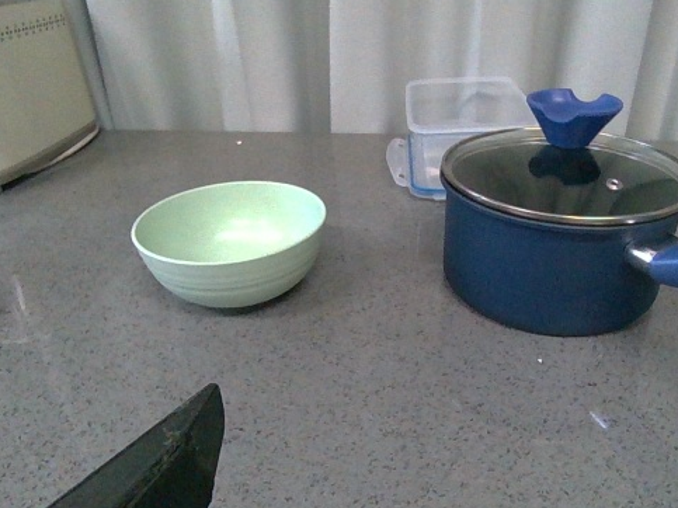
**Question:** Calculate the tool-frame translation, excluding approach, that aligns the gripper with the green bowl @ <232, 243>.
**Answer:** 14.1 cm to the left; 13.3 cm down

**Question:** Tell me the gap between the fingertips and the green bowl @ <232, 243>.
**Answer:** 37.7 cm

